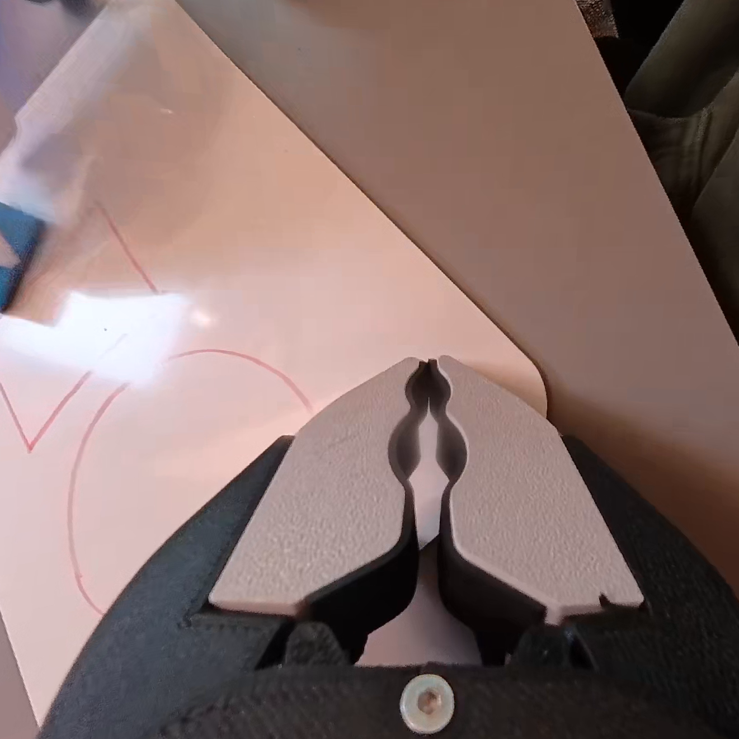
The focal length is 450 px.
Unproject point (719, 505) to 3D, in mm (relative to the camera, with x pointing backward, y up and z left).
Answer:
(-104, -36, -93)

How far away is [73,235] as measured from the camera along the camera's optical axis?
247 millimetres

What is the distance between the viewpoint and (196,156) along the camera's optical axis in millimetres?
221

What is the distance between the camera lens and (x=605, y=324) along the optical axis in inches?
5.03

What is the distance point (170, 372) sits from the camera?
0.199m

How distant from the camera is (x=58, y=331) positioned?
23.7 centimetres

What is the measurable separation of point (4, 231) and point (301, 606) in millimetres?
266

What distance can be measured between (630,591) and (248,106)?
9.06 inches

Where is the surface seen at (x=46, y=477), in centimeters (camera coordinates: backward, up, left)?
(-21.8, -4.9, 13.8)

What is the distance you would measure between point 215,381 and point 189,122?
0.412ft

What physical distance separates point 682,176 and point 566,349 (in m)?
0.067

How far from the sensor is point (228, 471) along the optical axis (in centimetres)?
17.6

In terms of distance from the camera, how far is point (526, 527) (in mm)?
71

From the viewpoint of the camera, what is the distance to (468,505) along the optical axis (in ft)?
0.250

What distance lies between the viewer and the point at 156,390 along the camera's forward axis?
201mm

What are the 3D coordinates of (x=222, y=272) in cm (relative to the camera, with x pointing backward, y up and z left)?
(-19.9, 3.8, 5.7)
